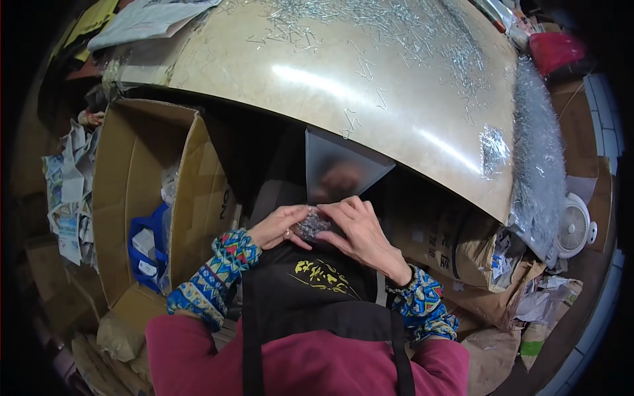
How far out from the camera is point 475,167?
30.9 cm

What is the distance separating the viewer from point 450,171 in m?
0.303

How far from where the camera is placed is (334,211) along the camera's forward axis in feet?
1.051

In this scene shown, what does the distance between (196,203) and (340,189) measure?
1.017 feet

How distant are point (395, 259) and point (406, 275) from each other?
0.039 meters

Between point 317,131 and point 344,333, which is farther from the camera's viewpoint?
point 317,131

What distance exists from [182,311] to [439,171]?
502 millimetres

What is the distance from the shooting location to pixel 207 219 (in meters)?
0.465

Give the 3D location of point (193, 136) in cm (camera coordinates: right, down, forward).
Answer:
(-21.9, -11.7, 29.3)

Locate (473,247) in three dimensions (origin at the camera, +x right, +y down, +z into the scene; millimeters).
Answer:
(485, 139, 489)

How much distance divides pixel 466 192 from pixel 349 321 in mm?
311

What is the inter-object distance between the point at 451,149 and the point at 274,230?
35.3cm

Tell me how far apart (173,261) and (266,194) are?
27.2 cm

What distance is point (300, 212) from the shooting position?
0.367 m

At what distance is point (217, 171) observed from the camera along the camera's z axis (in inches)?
18.06

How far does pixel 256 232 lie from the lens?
1.185 ft

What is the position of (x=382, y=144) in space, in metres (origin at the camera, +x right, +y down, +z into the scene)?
(0.097, -0.088, 0.285)

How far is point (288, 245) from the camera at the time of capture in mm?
455

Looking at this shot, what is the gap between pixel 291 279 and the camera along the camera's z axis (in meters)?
0.357
